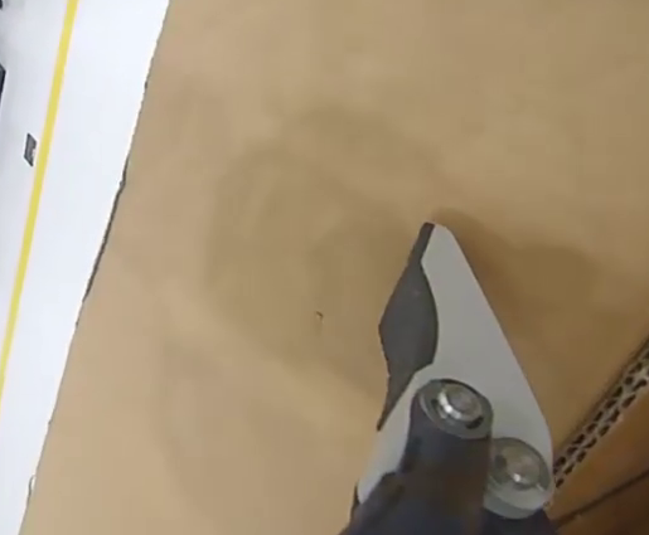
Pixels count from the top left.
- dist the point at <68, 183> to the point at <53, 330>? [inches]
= 23
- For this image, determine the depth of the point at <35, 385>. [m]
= 2.31
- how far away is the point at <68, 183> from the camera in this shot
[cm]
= 203
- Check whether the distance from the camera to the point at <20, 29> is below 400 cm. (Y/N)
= Y
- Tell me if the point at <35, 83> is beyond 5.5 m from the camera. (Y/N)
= N
